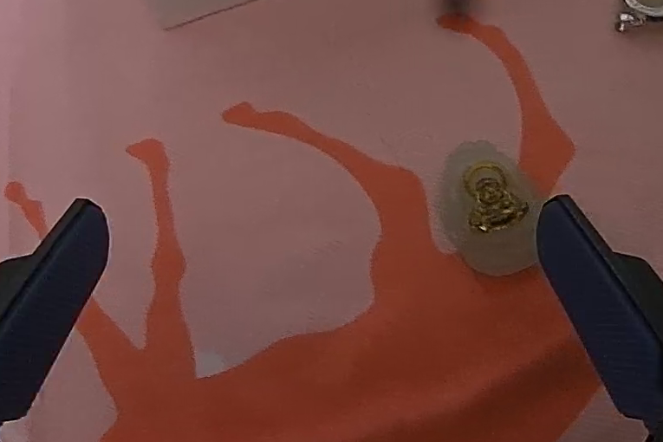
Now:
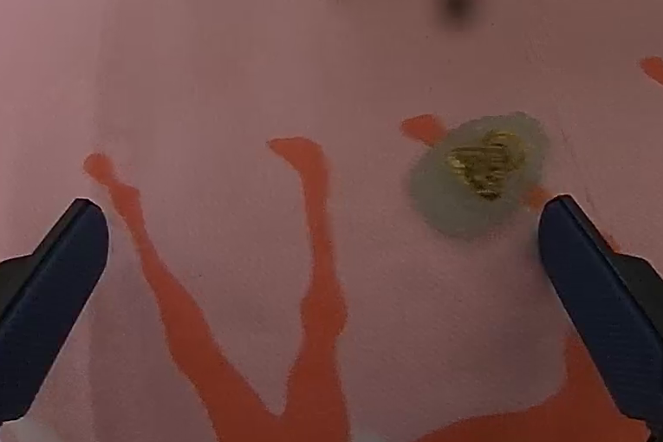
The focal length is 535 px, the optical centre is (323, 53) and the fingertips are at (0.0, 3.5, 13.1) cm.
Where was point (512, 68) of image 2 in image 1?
[318, 50]
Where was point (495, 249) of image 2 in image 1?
[304, 192]
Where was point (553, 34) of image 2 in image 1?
[356, 14]
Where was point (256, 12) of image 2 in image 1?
[117, 56]
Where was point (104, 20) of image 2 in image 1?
[13, 87]
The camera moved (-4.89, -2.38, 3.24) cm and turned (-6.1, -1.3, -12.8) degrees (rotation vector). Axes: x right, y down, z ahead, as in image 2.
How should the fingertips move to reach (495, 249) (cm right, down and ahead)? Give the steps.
In image 1: (304, 192)
Lens distortion: too large to triangulate
Estimated depth ~ 11.3 cm
Right of the camera ~ 4.0 cm
Down from the camera ~ 4.5 cm
Offset = (right, down, depth) - fingertips = (4.0, 4.5, 11.3) - (0.0, 3.5, 13.1) = (4.0, 1.0, -1.8) cm
Between the fingers? maybe
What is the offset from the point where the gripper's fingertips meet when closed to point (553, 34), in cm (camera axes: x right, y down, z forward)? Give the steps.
In image 1: (356, 14)
Lens distortion: too large to triangulate
Estimated depth ~ 14.8 cm
Right of the camera ~ 6.8 cm
Down from the camera ~ -0.6 cm
Offset = (right, down, depth) - fingertips = (6.8, -0.6, 14.8) - (0.0, 3.5, 13.1) = (6.8, -4.1, 1.7) cm
Between the fingers? no
